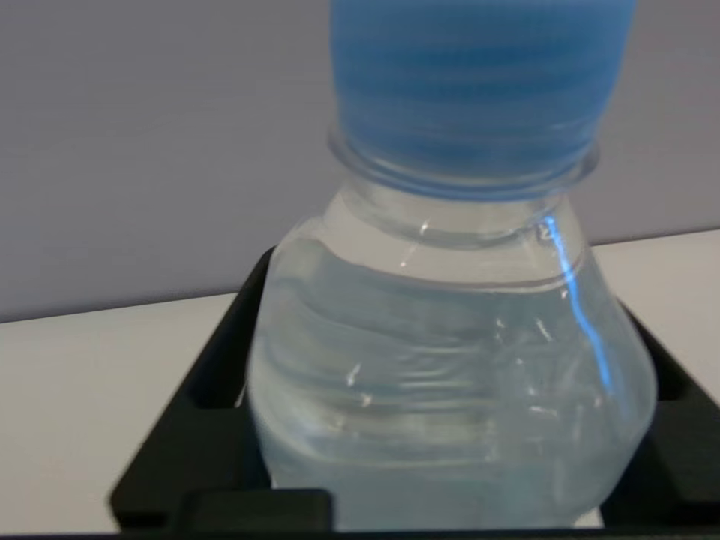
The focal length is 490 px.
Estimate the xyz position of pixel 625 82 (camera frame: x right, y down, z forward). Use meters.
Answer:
(0.149, -0.105, 0.263)

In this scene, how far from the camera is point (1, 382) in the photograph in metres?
0.241

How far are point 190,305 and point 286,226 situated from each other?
7.4 cm

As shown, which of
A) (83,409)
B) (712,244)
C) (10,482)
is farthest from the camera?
(712,244)

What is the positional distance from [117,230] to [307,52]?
133 mm

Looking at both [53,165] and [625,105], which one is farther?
[625,105]

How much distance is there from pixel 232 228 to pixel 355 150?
0.263ft

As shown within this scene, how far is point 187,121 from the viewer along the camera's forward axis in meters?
0.231

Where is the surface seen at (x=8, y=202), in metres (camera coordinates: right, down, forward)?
(-0.167, -0.032, 0.237)

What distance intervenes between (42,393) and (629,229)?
0.366m

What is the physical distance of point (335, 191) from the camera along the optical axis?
0.874ft

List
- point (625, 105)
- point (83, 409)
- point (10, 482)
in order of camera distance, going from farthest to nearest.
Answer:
point (625, 105)
point (83, 409)
point (10, 482)

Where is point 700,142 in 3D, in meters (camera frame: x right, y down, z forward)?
(0.219, -0.082, 0.299)

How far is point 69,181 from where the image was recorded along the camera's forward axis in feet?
0.778

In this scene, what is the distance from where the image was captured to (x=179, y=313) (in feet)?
0.926

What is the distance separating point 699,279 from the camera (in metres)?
0.303

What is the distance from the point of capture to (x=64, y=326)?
10.74 inches

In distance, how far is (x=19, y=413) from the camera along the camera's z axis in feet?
0.738

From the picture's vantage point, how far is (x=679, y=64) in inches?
10.37

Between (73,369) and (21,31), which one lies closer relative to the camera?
(21,31)

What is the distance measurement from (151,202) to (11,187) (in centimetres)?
6.0

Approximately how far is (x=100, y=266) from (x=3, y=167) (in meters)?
0.064

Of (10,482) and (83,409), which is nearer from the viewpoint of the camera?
(10,482)
